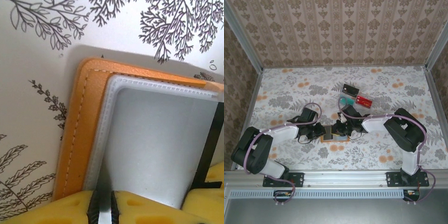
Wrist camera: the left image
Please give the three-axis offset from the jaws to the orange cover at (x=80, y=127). 0.8cm to the left / 3.3cm up / 0.1cm forward
